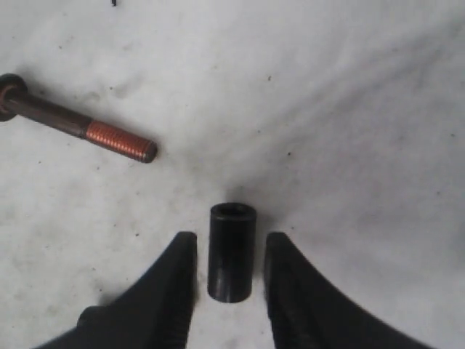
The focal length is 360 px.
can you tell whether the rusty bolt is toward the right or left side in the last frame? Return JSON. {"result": "left"}
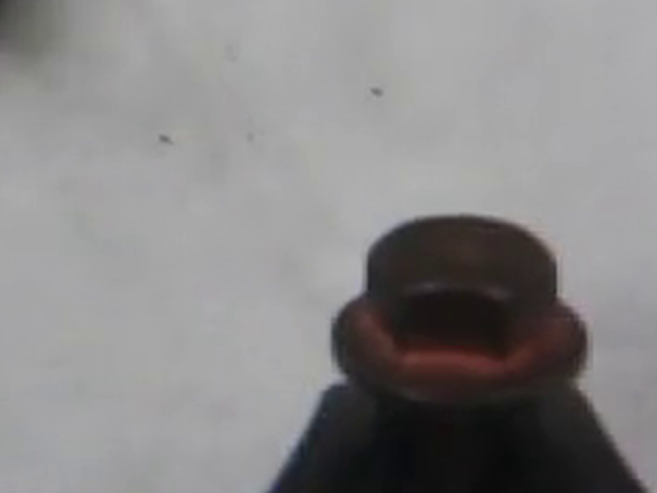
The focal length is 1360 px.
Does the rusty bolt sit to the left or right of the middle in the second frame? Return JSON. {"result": "right"}
